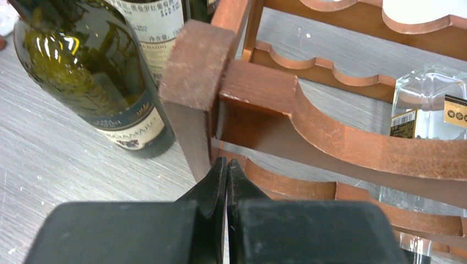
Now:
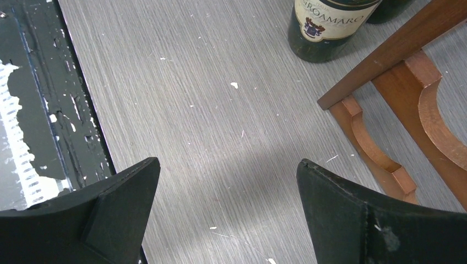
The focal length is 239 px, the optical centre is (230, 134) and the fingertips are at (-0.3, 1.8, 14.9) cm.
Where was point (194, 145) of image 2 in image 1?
out of view
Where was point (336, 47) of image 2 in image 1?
[164, 138]
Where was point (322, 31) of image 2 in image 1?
[137, 141]
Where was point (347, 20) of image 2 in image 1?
[144, 127]
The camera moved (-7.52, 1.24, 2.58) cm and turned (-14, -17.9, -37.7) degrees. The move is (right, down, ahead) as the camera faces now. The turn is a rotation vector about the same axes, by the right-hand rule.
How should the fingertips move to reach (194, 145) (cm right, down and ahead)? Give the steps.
Same point in image 1: out of view, so can't triangulate
Estimated depth ~ 31.1 cm
Right of the camera = (x - centre x) * depth / focal length = (194 - 230) * 31.1 / 239 = -4.7 cm
Down from the camera = (y - centre y) * depth / focal length = (145 - 134) * 31.1 / 239 = 1.4 cm
Offset = (right, down, depth) - fingertips = (-4.7, 1.4, 31.1) - (-0.3, 1.8, 14.9) = (-4.4, -0.4, 16.2) cm
Between the fingers? no
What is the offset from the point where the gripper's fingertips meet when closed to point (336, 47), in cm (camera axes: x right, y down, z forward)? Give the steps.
Same point in image 1: (164, 138)
Lens distortion: small
Without the rotation = (164, 138) rotated by (14, 17.9, 37.7) degrees = (265, 65)
Shift in x = 265 - 336 = -71 px
Pixels from centre = 265 - 230 = 35 px
Depth = (focal length * move right - pixels from centre * move ahead) / shift = (239 * (-7.52) - 35 * 2.58) / (-71) = (-1797.28 - 90.3) / (-71) = -1887.58 / (-71) = 26.6 cm
Right of the camera ~ 11.9 cm
Down from the camera ~ -9.8 cm
Offset = (right, down, depth) - fingertips = (11.9, -9.8, 26.6) - (-0.3, 1.8, 14.9) = (12.2, -11.6, 11.7) cm
Between the fingers? no
